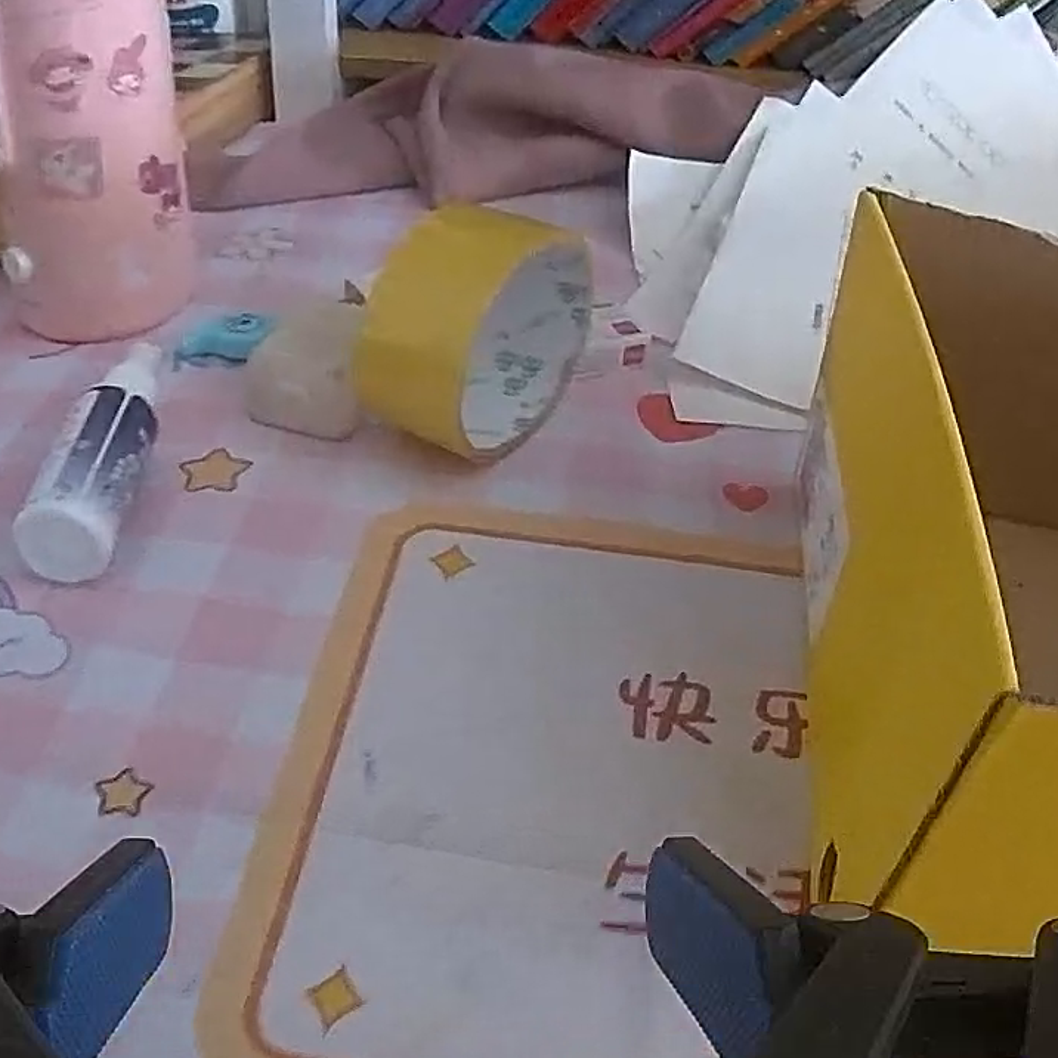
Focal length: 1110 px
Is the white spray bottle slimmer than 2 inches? yep
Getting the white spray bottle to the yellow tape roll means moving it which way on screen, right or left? right
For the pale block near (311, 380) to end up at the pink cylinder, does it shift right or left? left
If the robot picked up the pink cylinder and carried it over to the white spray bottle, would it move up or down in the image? down
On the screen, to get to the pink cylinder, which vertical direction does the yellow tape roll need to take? up
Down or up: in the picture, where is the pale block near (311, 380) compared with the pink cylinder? down
